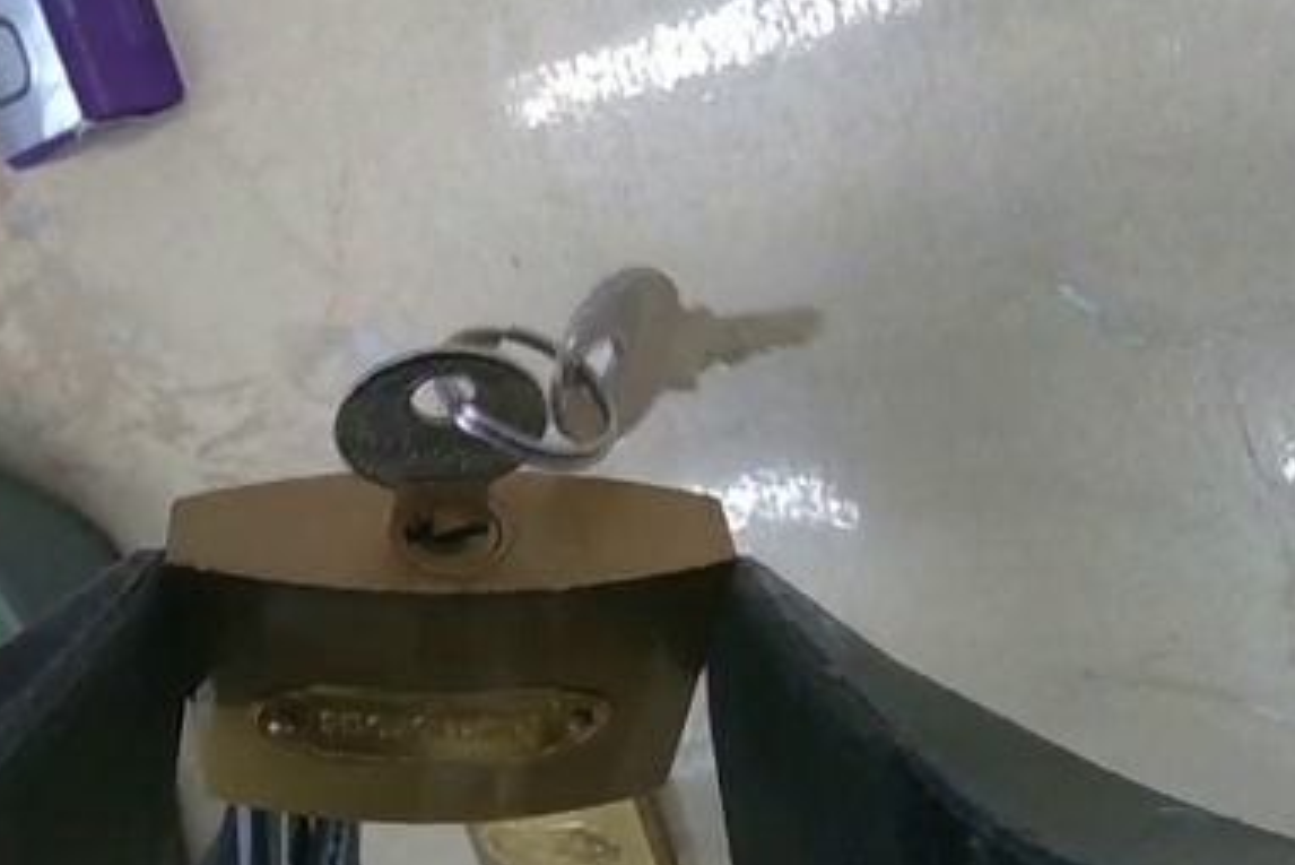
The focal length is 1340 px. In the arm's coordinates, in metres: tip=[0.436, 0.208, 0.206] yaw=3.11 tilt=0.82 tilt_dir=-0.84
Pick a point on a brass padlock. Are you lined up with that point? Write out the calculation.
Brass padlock: at (452, 642)
Where the gripper would land if it went straight down: (448, 584)
Gap right in the image ≈ 0.010 m
Gap up in the image ≈ 0.001 m
Image right, in the arm's axes = (cos(yaw), sin(yaw)) = (cos(3.11), sin(3.11)) = (-1.000, 0.032)
Image up, in the arm's axes = (-sin(yaw), cos(yaw)) = (-0.032, -1.000)
Move = gap right · image right + gap up · image up = 0.010 · (-1.000, 0.032) + 0.001 · (-0.032, -1.000) = (-0.010, -0.001) m
New position = tip + move = (0.436, 0.208) + (-0.010, -0.001) = (0.426, 0.207) m
Distance to move = √((-0.010)² + (-0.001)²) = 0.010 m
Lined up (within 0.02 m)? 0.010 < 0.02, so yes
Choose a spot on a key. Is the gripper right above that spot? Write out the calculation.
Key: at (432, 408)
Where the gripper would land if it went straight down: (448, 584)
Gap right in the image ≈ 0.004 m
Gap up in the image ≈ 0.023 m
Image right, in the arm's axes = (cos(yaw), sin(yaw)) = (cos(3.11), sin(3.11)) = (-1.000, 0.032)
Image up, in the arm's axes = (-sin(yaw), cos(yaw)) = (-0.032, -1.000)
Move = gap right · image right + gap up · image up = 0.004 · (-1.000, 0.032) + 0.023 · (-0.032, -1.000) = (-0.005, -0.023) m
New position = tip + move = (0.436, 0.208) + (-0.005, -0.023) = (0.431, 0.185) m
Distance to move = √((-0.005)² + (-0.023)²) = 0.024 m
Lined up (within 0.02 m)? 0.024 ≥ 0.02, so no
